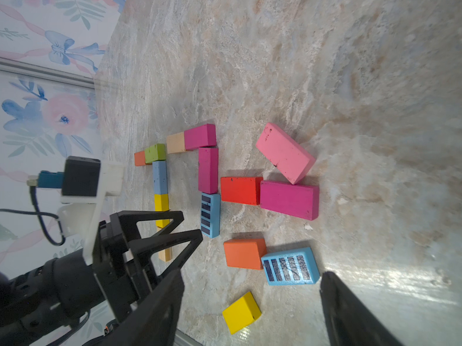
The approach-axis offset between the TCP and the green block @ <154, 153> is 30 cm.
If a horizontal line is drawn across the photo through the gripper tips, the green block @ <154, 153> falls above it.
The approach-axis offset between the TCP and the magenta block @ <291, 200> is 10 cm.
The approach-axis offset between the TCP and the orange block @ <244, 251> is 11 cm.
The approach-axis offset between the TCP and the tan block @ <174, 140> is 26 cm.
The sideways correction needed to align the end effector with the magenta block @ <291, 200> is 3 cm right.
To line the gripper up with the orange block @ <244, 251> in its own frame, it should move 1 cm left and 10 cm down.
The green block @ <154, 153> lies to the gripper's left.
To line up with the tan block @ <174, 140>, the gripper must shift left.
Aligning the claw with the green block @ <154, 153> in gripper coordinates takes 20 cm left and 6 cm down.
